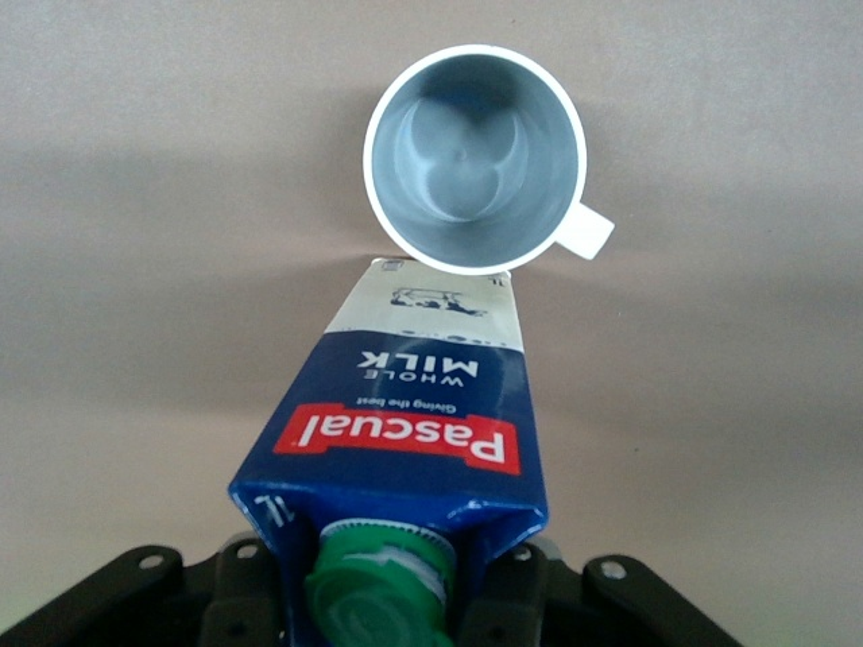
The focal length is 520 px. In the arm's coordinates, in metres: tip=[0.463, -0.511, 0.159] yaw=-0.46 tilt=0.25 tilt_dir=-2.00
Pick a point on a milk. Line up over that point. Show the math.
Milk: at (405, 406)
Where the gripper would land: (415, 343)
Error right in the image: about 0.003 m
Error up in the image: about 0.050 m, after correcting for the viewing angle (in raw pixels, the point is below the landing spot)
Image right, in the arm's axes = (cos(yaw), sin(yaw)) = (cos(-0.46), sin(-0.46)) = (0.896, -0.444)
Image up, in the arm's axes = (-sin(yaw), cos(yaw)) = (0.444, 0.896)
Move = error right * image right + error up * image up = 0.003 * (0.896, -0.444) + 0.050 * (0.444, 0.896) = (0.025, 0.043) m
New position = tip + move = (0.463, -0.511) + (0.025, 0.043) = (0.488, -0.468) m
Length of the move = sqrt(0.025^2 + 0.043^2) = 0.050 m
Lined up before moving (within 0.02 m)? 0.050 >= 0.02, so no
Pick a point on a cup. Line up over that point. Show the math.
Cup: at (475, 154)
Where the gripper would land: (415, 343)
Error right in the image: about 0.034 m
Error up in the image: about 0.109 m
Image right, in the arm's axes = (cos(yaw), sin(yaw)) = (cos(-0.46), sin(-0.46)) = (0.896, -0.444)
Image up, in the arm's axes = (-sin(yaw), cos(yaw)) = (0.444, 0.896)
Move = error right * image right + error up * image up = 0.034 * (0.896, -0.444) + 0.109 * (0.444, 0.896) = (0.079, 0.083) m
New position = tip + move = (0.463, -0.511) + (0.079, 0.083) = (0.542, -0.428) m
Length of the move = sqrt(0.079^2 + 0.083^2) = 0.115 m
Lined up before moving (within 0.02 m)? 0.115 >= 0.02, so no
